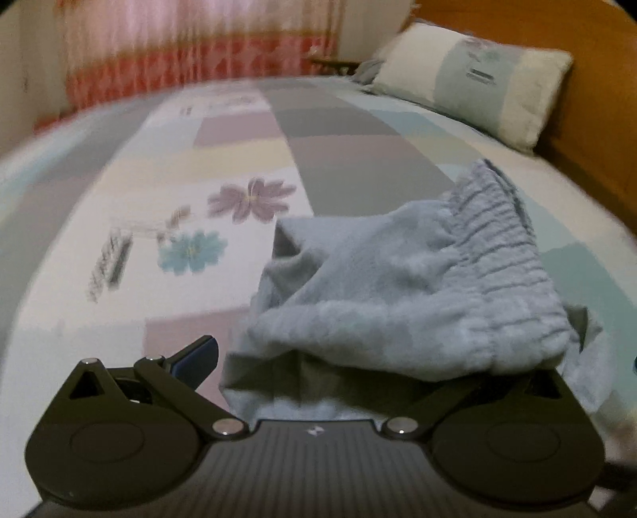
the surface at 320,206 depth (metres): 0.342
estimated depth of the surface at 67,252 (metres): 0.267
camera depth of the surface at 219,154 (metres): 0.445
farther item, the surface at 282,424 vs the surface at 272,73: surface at 272,73
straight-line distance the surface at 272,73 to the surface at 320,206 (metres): 2.152
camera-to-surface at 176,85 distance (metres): 1.743
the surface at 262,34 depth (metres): 1.663
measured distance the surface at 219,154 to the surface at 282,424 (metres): 0.468
